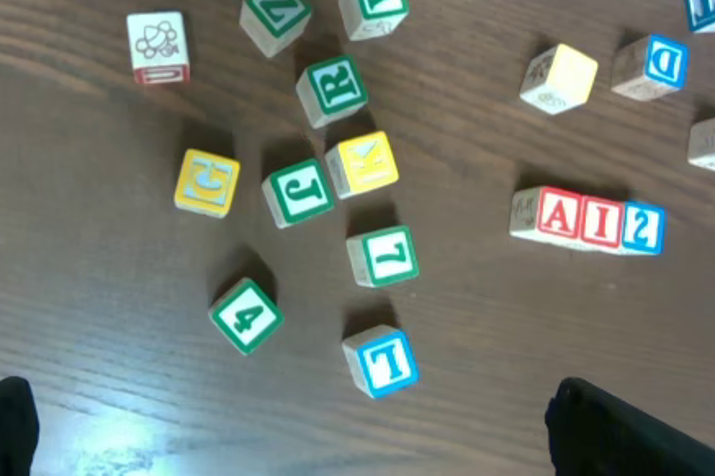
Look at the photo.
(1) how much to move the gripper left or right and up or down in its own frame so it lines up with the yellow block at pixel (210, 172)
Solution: left 4.2 centimeters / down 3.0 centimeters
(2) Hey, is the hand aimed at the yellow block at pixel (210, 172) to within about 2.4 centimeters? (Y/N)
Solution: N
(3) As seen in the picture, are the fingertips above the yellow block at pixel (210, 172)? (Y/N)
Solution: N
